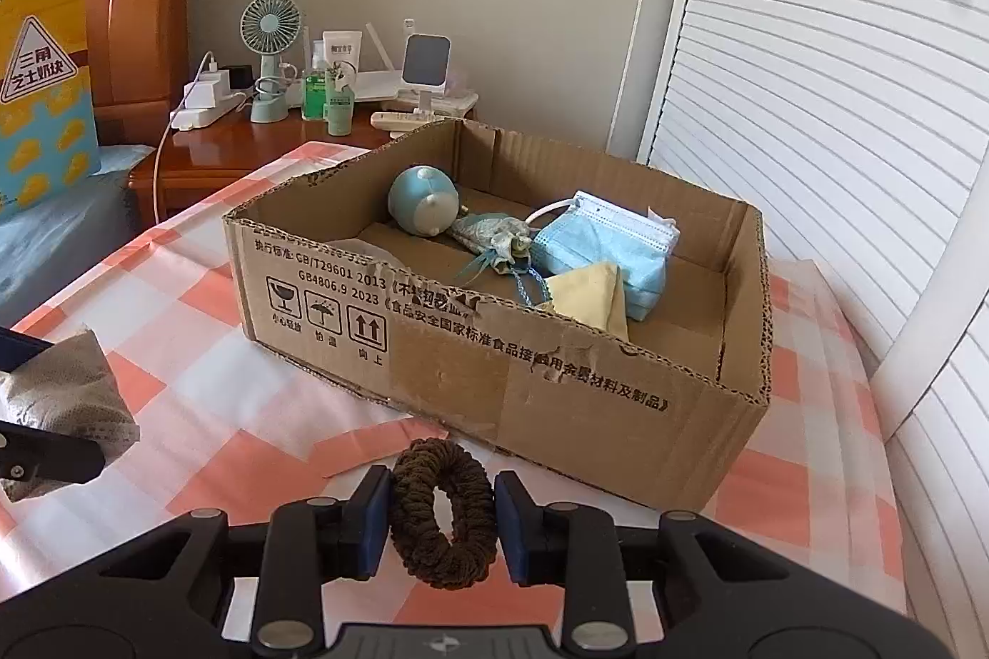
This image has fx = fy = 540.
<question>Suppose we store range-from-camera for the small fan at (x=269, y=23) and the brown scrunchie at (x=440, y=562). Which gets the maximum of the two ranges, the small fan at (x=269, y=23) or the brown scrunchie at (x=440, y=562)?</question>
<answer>The small fan</answer>
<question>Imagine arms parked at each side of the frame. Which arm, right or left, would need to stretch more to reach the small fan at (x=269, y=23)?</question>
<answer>Right</answer>
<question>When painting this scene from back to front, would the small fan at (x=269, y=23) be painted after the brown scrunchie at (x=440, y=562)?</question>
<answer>No</answer>
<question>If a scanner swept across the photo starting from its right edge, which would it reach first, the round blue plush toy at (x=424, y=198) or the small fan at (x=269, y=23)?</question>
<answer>The round blue plush toy</answer>
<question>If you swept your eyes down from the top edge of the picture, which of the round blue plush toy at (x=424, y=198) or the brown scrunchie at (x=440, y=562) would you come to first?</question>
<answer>The round blue plush toy</answer>
